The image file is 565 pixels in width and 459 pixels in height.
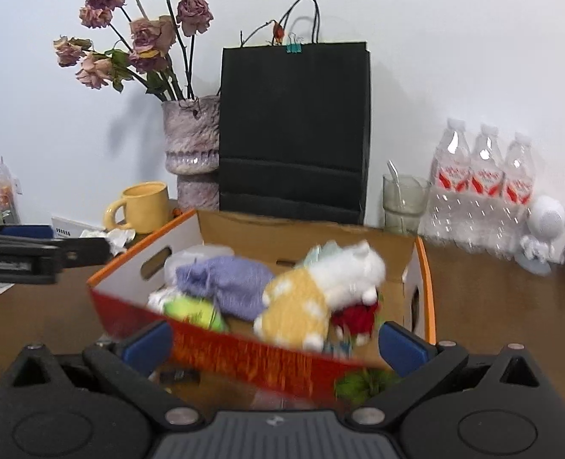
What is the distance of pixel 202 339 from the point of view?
243 millimetres

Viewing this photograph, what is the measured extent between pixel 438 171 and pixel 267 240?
0.302 meters

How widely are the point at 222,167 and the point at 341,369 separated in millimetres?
429

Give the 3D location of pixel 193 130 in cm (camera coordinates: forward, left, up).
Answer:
(54.9, 16.3, 18.3)

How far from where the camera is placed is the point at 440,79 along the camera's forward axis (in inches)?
18.01

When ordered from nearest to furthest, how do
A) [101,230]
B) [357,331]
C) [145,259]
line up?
[357,331], [145,259], [101,230]

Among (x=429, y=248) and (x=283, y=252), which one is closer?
(x=283, y=252)

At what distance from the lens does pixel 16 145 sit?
1066mm

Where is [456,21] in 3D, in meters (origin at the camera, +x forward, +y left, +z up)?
(0.399, -0.301, 0.365)

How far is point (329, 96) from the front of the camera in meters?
0.442

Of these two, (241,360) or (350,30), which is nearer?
(241,360)

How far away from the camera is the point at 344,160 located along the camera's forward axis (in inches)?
18.39

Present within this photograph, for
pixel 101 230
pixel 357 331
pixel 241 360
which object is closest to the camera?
pixel 241 360

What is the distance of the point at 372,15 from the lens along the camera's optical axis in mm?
455

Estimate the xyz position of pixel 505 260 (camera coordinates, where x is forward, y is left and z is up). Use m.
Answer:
(0.472, -0.406, -0.050)

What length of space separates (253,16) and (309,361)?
24.22 inches

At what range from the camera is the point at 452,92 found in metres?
0.457

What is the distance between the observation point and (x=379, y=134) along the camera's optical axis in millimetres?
542

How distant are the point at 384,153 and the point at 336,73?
18.9 centimetres

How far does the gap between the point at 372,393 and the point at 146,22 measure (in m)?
0.567

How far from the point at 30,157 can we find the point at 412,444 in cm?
154.7

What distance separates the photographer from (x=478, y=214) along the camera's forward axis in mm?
475

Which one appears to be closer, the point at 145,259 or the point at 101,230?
the point at 145,259
